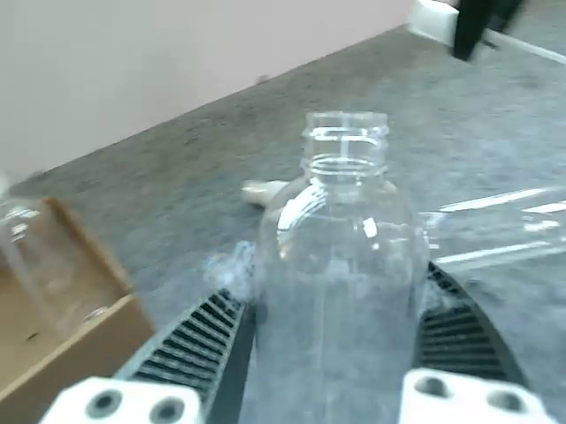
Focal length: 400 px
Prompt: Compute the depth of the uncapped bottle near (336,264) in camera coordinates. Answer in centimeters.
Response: 10.1 cm

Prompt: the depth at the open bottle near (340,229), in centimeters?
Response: 10.2 cm

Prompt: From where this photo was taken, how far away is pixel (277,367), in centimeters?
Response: 11.3 cm

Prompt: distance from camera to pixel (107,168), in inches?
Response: 15.7 in

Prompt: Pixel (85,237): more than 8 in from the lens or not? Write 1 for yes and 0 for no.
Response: 1

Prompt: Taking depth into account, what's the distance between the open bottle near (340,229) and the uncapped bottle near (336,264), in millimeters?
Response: 9 mm

